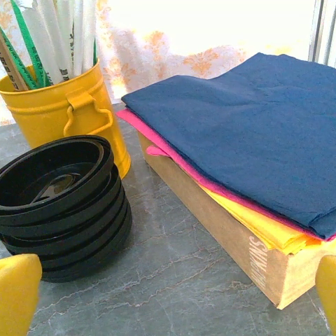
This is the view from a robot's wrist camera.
Operator: Tell me the distance from the viewpoint to the spot at pixel (141, 229).
Robot: approximately 9.3 inches
Operator: which is deeper the spot at pixel (309, 84) or the spot at pixel (300, 323)
Robot: the spot at pixel (309, 84)
Operator: How far away does the cardboard box at (231, 239) sit from the point where this was shot?
Robot: approximately 7.0 inches
Operator: Judging by depth only, is the spot at pixel (235, 138) nearer to the viewer than the spot at pixel (218, 204)? Return a boolean.
Robot: false
Operator: camera to the spot at pixel (257, 313) distance pls
Robot: approximately 6.5 inches
Operator: please estimate depth for the spot at pixel (216, 216)
Robot: approximately 7.3 inches
Operator: Checking: how far is the spot at pixel (235, 138) from the cardboard box at (231, 239)?
Robot: approximately 2.9 inches
